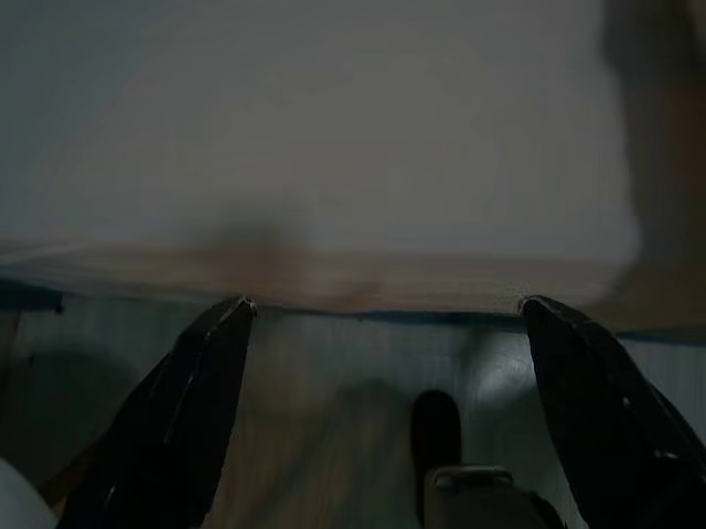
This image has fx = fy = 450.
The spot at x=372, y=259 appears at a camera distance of 25.1 cm.
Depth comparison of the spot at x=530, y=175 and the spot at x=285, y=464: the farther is the spot at x=285, y=464.
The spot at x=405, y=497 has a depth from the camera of 66.2 cm.
